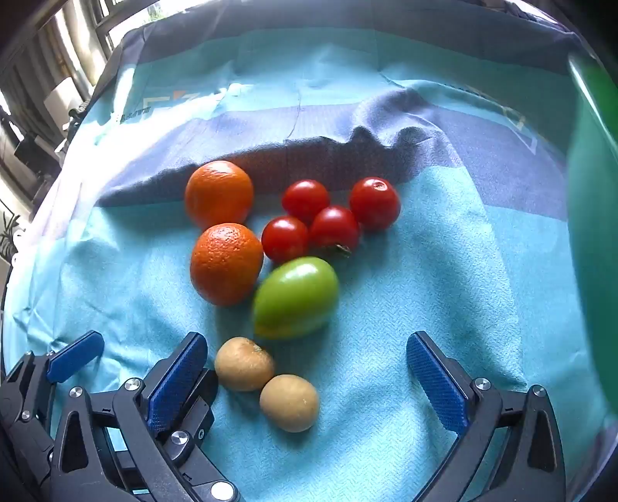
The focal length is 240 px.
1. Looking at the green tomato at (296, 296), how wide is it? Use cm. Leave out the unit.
3.8
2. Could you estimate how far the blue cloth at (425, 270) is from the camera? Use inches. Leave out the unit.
4.7
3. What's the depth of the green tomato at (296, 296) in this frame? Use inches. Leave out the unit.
3.9
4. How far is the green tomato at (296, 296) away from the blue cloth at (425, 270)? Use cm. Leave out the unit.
7.2
